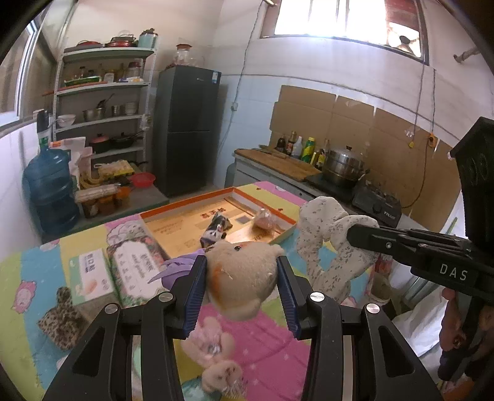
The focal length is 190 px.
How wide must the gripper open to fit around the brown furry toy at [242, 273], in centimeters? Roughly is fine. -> Something like 4 cm.
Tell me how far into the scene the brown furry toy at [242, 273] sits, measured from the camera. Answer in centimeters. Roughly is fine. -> 10 cm, roughly.
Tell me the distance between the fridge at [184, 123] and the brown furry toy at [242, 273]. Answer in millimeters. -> Just about 2037 mm.
